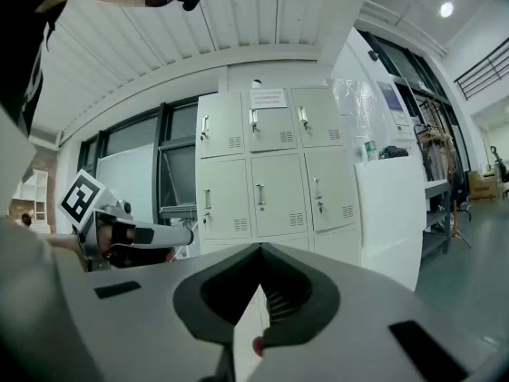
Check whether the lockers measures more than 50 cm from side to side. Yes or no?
no
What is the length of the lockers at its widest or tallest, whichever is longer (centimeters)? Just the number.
41.6
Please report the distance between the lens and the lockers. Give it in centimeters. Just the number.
71.2
